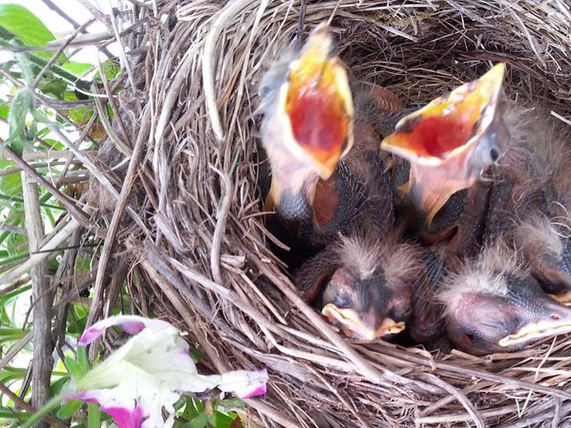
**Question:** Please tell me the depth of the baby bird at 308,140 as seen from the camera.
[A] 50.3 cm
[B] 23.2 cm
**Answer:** [B]

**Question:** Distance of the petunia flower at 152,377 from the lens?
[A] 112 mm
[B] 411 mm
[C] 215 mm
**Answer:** [C]

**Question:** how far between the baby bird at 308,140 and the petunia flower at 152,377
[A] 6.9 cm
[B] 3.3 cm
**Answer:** [A]

